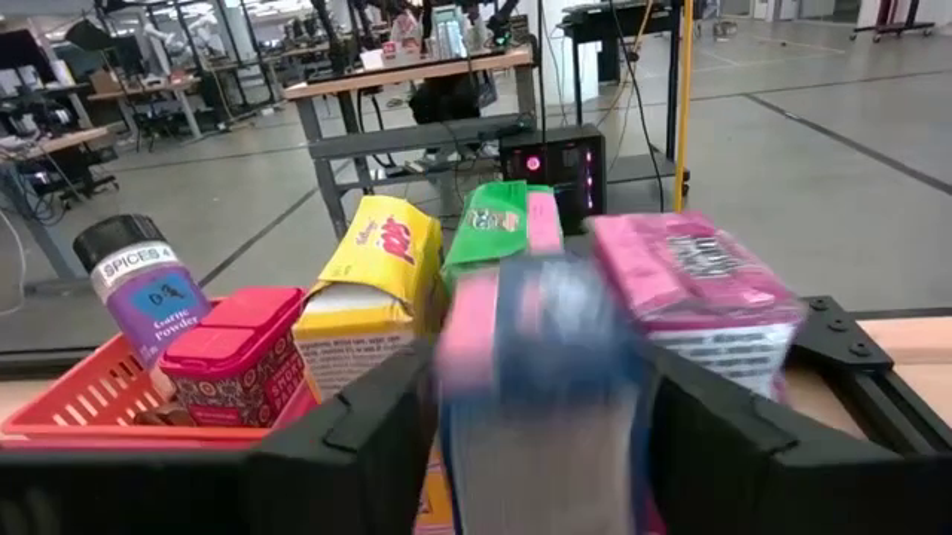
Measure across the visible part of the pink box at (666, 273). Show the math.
Actual size ≈ 6.9 cm
Edge pixels: (593, 237), (793, 336)
Size in the image = √((793 - 593)² + (336 - 237)²) = 223 px
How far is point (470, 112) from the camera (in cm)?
255.0
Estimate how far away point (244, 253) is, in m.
2.692
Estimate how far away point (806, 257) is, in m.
1.850
